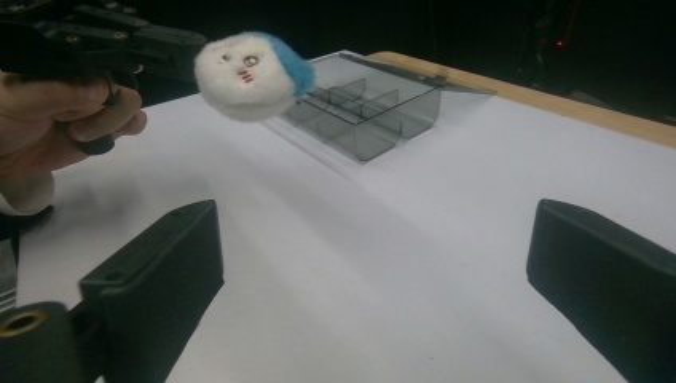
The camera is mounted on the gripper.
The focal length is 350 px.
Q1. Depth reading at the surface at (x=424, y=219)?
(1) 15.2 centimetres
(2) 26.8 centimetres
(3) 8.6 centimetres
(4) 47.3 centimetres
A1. 2

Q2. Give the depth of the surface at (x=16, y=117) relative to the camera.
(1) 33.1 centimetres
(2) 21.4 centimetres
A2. 2

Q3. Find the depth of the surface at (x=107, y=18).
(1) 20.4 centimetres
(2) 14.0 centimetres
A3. 1

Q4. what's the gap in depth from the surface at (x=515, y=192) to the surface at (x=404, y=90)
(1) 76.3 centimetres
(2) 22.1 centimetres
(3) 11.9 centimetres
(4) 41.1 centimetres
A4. 3

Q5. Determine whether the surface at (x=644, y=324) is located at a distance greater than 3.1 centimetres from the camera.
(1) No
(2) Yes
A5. 2

